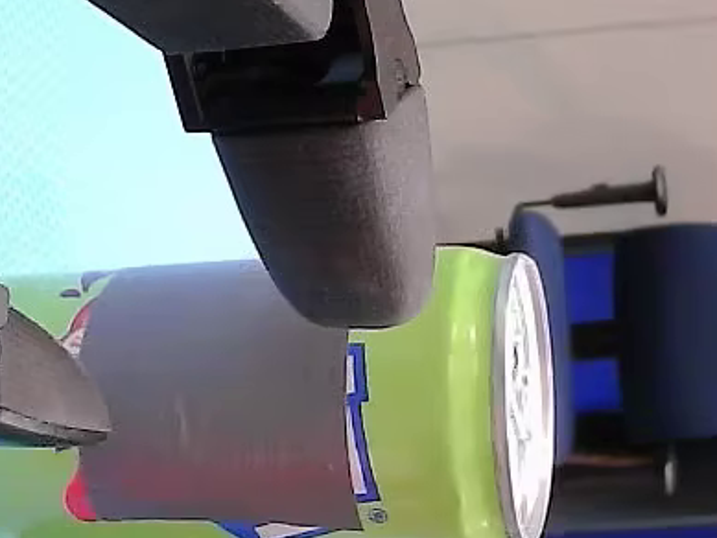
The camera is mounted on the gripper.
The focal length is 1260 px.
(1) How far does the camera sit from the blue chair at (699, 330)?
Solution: 7.8 feet
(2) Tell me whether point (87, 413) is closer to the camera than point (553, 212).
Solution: yes
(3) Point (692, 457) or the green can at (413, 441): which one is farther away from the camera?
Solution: point (692, 457)
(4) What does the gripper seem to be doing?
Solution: Gripping a drink can
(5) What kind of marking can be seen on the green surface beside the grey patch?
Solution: Blue and white lettering
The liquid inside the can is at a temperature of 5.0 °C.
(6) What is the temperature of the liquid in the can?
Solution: The liquid in the can is at 5.0 °C.
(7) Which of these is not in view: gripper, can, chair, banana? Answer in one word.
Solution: Banana
